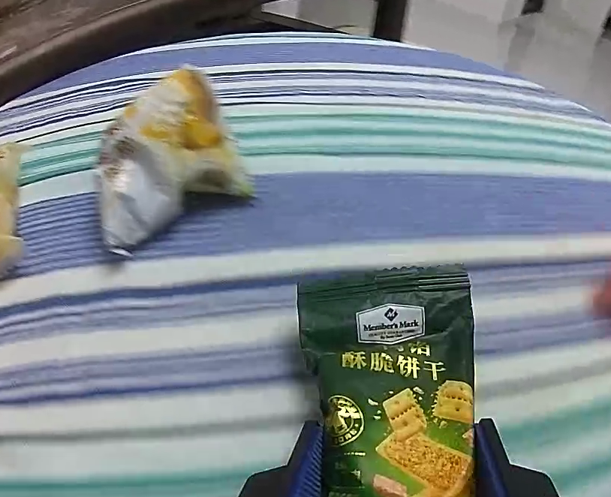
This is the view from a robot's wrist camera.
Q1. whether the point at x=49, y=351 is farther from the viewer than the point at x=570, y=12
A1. No

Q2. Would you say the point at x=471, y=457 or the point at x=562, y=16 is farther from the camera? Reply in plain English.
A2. Of the two, the point at x=471, y=457 and the point at x=562, y=16, the farther is the point at x=562, y=16.

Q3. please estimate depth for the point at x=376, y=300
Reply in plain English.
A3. The camera's distance to the point at x=376, y=300 comes out to 12.7 cm.

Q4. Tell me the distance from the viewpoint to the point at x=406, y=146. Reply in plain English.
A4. The camera's distance to the point at x=406, y=146 comes out to 24.9 cm.

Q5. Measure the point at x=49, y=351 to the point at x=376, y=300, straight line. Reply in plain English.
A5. Measured point to point, the point at x=49, y=351 and the point at x=376, y=300 are 11.7 cm apart.

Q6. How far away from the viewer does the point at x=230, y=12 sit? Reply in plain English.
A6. The distance from the camera to the point at x=230, y=12 is 45.9 cm.

